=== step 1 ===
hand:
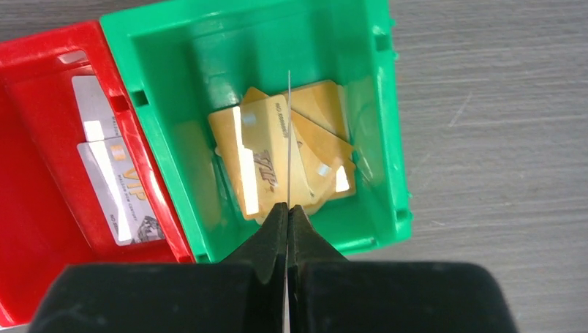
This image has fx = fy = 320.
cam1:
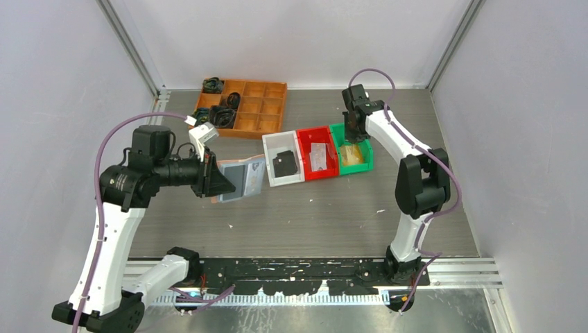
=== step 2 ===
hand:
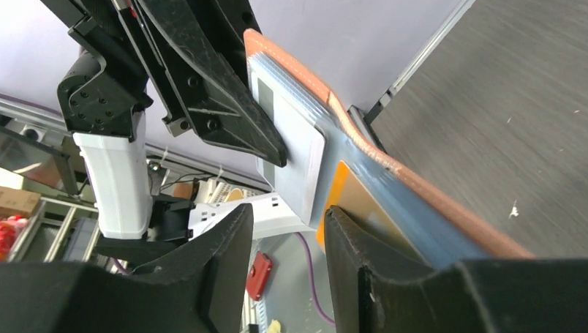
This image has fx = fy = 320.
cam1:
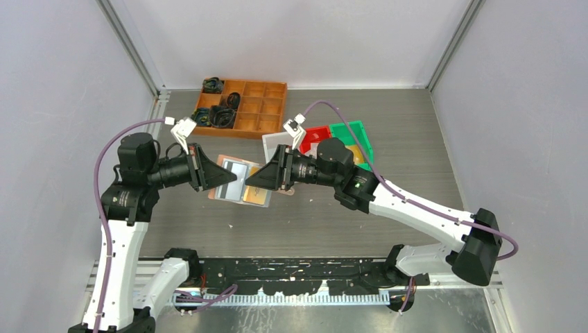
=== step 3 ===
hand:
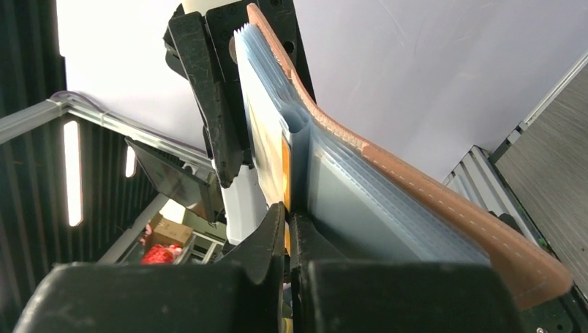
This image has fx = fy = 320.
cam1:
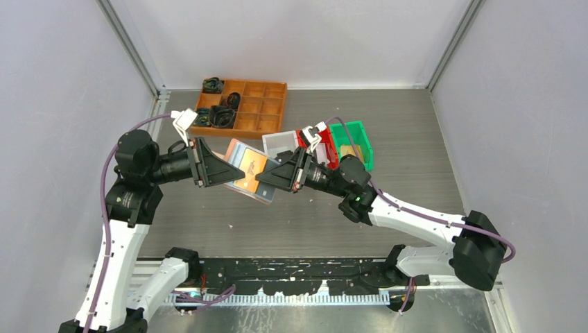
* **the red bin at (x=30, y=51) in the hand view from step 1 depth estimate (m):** 0.131
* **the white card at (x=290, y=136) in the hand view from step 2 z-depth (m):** 0.153
